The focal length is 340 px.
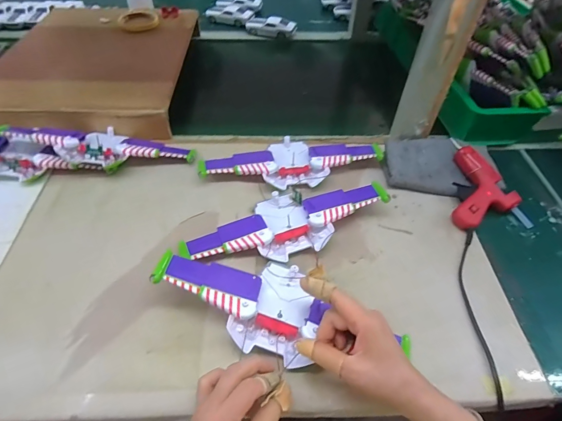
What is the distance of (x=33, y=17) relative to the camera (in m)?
0.907

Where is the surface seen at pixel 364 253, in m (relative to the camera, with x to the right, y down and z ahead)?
(0.113, 0.059, 0.464)

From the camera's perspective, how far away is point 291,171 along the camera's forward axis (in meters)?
0.545

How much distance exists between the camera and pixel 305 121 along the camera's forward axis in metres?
1.025

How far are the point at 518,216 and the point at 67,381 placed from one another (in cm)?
62.3

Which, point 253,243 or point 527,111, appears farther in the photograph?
point 527,111

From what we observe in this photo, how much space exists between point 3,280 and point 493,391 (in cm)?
58.4

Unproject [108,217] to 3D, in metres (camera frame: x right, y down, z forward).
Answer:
(-0.249, 0.010, 0.491)

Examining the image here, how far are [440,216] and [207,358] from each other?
15.06 inches

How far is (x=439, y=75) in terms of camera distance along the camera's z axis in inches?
19.85

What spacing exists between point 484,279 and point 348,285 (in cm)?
18.0

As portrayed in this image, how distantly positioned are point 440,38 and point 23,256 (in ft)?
2.072

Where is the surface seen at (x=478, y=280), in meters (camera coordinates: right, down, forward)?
(0.259, 0.091, 0.448)

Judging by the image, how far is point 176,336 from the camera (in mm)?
388

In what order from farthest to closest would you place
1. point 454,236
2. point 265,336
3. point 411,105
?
1. point 411,105
2. point 454,236
3. point 265,336

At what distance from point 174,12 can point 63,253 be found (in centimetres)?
65.5

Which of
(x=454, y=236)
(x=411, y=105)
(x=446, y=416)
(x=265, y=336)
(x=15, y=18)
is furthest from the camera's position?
(x=15, y=18)

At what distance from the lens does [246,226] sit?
462 millimetres

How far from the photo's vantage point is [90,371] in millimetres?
364

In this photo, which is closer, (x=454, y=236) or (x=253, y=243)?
(x=253, y=243)

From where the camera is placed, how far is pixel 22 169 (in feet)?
1.746

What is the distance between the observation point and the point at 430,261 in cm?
46.0
